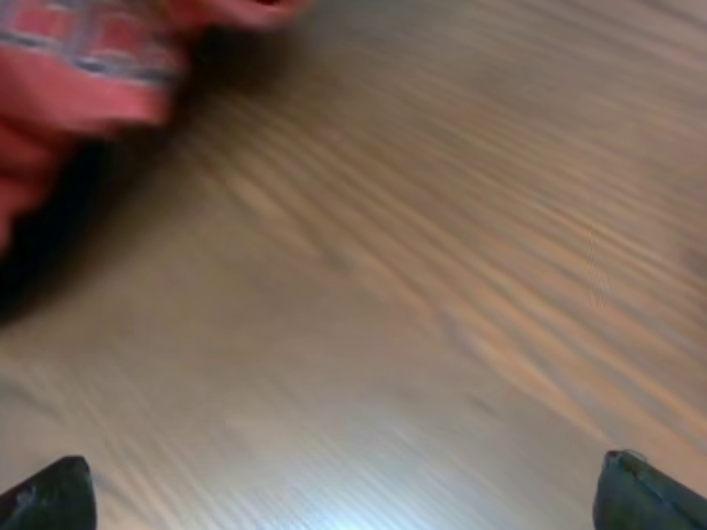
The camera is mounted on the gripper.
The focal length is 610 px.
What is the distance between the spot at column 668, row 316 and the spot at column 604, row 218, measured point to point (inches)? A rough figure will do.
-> 2 inches
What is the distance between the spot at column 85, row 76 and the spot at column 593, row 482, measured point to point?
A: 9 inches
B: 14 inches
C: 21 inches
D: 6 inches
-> B
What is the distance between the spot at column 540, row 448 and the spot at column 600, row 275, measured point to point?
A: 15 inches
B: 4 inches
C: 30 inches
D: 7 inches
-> B
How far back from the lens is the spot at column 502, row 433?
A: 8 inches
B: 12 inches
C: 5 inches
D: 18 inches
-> B
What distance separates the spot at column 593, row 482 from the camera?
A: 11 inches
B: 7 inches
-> A
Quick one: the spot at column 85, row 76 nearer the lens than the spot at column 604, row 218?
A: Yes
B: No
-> B
